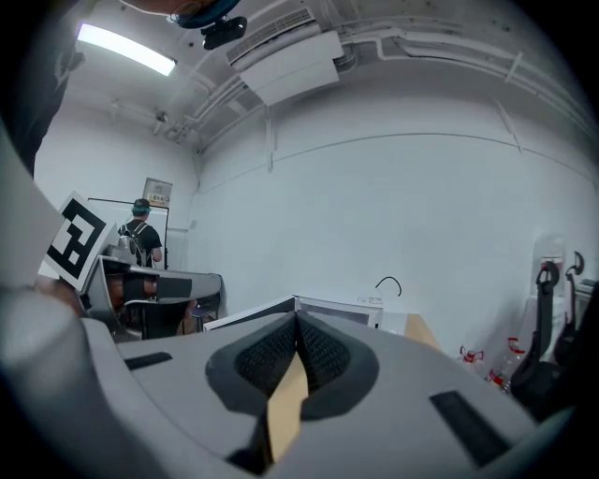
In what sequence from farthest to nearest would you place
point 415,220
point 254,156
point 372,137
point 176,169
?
point 176,169, point 254,156, point 372,137, point 415,220

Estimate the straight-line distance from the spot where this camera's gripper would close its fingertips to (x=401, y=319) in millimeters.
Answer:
433

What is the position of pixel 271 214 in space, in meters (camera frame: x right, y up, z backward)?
(-0.259, 0.232, -1.277)

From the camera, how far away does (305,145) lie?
46.25 inches

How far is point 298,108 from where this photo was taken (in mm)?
1245

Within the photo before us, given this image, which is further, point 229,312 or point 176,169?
point 176,169

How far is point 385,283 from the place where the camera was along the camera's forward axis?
0.673 meters

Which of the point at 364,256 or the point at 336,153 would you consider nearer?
the point at 364,256

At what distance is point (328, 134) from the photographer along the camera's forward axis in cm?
108.5

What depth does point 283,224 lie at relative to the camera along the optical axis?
1.218 metres

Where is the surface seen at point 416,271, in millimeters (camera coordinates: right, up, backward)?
(771, -211, -763)

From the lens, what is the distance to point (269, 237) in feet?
4.193

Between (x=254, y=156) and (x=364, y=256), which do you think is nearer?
(x=364, y=256)

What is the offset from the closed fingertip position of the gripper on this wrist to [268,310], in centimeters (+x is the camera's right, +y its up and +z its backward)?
(-9.3, -16.9, -30.7)

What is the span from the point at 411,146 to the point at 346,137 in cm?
52.5

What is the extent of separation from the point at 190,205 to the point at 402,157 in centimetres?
280.2

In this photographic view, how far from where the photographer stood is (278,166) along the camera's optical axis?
1.287 meters

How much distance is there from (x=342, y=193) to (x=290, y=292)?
2.963 feet

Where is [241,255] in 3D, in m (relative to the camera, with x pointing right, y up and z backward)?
(-0.624, -0.170, -1.426)

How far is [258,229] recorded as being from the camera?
133.8cm

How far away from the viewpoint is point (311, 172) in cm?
113.4

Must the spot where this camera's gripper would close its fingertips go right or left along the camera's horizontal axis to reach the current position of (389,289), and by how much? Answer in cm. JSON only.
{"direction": "right", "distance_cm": 48.3}

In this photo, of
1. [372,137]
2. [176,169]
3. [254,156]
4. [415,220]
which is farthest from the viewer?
[176,169]

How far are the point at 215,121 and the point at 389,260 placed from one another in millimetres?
2707

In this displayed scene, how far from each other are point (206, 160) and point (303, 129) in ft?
6.037

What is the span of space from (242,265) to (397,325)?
1392mm

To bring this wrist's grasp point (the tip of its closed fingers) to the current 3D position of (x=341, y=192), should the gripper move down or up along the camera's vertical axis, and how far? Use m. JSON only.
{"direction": "up", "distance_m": 0.414}
